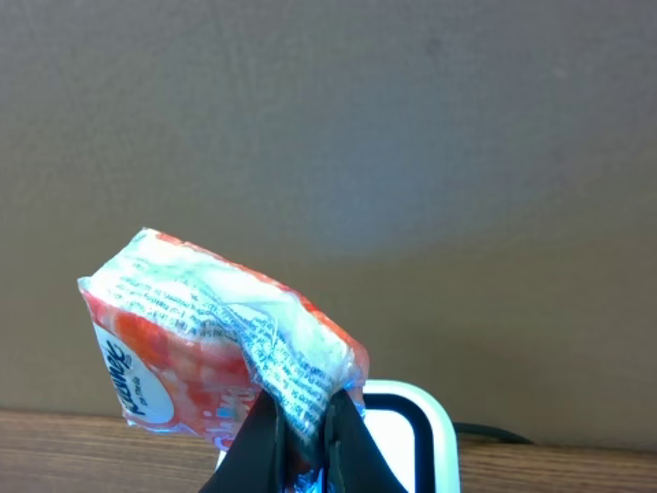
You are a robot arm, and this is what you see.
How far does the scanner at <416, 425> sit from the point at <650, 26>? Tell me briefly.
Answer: distance from the point at <650, 26> to the scanner at <416, 425> is roughly 153mm
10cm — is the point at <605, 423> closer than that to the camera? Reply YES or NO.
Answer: NO.
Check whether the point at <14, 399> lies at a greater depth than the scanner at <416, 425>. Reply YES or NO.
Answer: YES.
